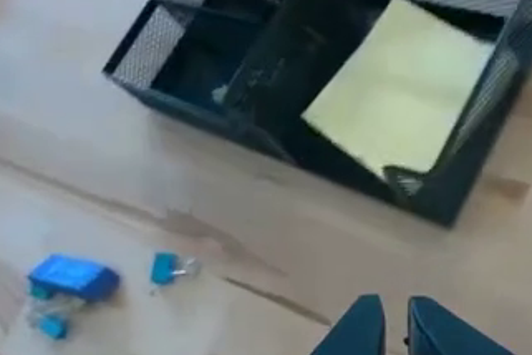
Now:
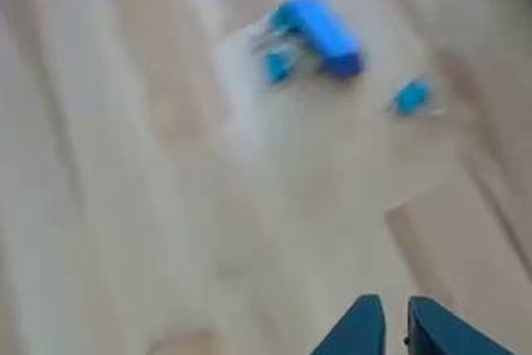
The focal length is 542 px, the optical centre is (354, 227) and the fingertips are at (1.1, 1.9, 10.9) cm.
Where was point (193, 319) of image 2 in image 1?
out of view
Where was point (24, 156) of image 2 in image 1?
out of view
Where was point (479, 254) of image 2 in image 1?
[284, 339]
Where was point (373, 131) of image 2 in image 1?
[152, 315]
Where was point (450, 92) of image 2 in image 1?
[190, 241]
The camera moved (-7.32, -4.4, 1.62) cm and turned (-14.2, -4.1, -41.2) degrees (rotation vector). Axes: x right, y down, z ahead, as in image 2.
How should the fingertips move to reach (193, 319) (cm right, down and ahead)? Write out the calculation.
Match in image 1: out of view, so can't triangulate
Estimated depth ~ 24.3 cm
Right of the camera = (x - centre x) * depth / focal length = (193 - 354) * 24.3 / 542 = -7.2 cm
Down from the camera = (y - centre y) * depth / focal length = (319 - 227) * 24.3 / 542 = 4.1 cm
From the fingertips = (right, down, depth) - fingertips = (-7.2, 4.1, 24.3) - (1.1, 1.9, 10.9) = (-8.3, 2.2, 13.4) cm
Would closing now pinch that exact spot? no
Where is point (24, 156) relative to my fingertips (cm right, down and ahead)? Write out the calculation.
Match in image 1: out of view, so can't triangulate
Estimated depth ~ 28.6 cm
Right of the camera ~ -17.6 cm
Down from the camera ~ -3.8 cm
From the fingertips = (right, down, depth) - fingertips = (-17.6, -3.8, 28.6) - (1.1, 1.9, 10.9) = (-18.7, -5.7, 17.7) cm
Would closing now pinch that exact spot? no
